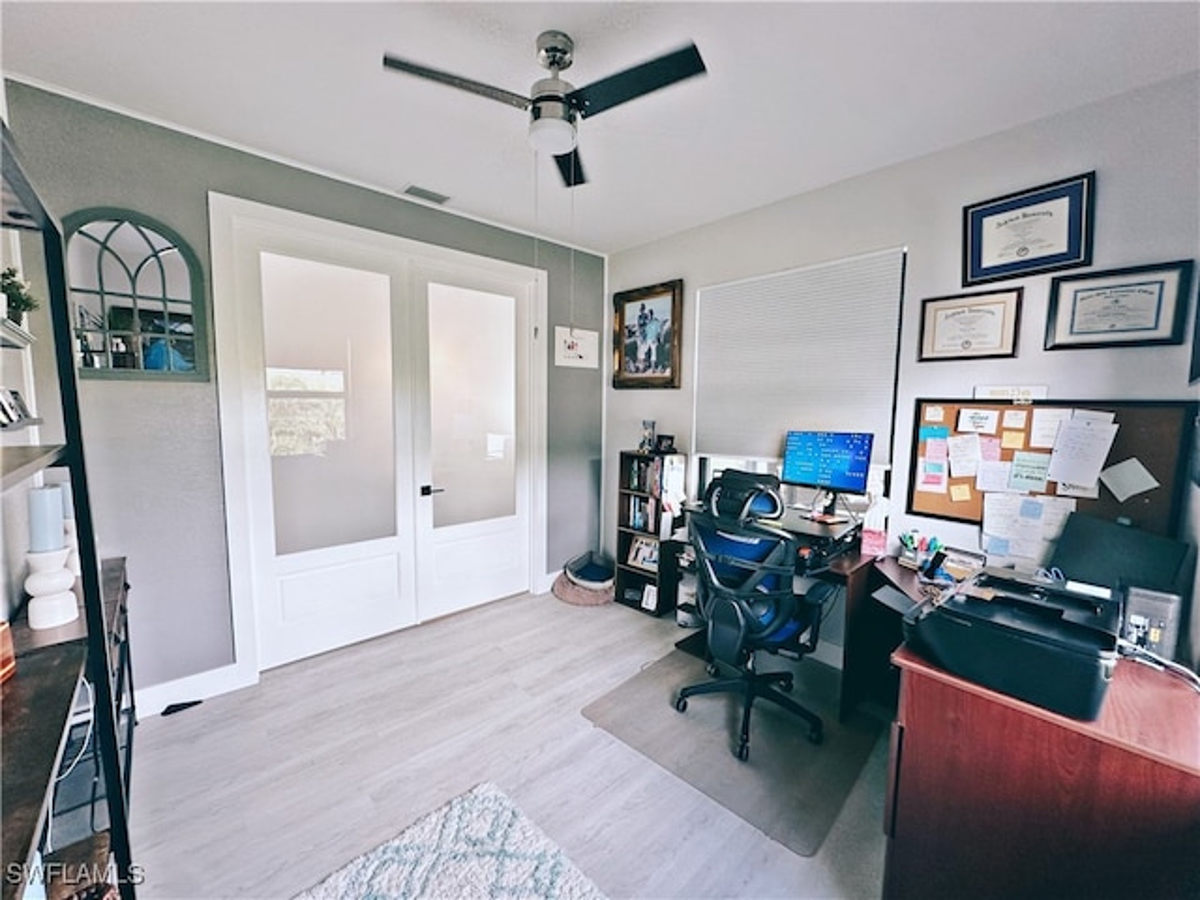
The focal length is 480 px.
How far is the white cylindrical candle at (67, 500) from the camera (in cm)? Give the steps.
Edges: (65, 481), (69, 519)
Physical size ≈ 13.5 cm
Apparent size = sqrt((69 - 65)^2 + (519 - 481)^2) = 38 px
Distance from the camera = focal length * physical size / apparent size = 480 * 13.5 / 38 = 170.5 cm
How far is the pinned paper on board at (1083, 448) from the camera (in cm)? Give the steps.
Edges: (1091, 419), (1071, 485)
Physical size ≈ 26.8 cm
Apparent size = sqrt((1091 - 1071)^2 + (485 - 419)^2) = 69 px
Distance from the camera = focal length * physical size / apparent size = 480 * 26.8 / 69 = 186.4 cm
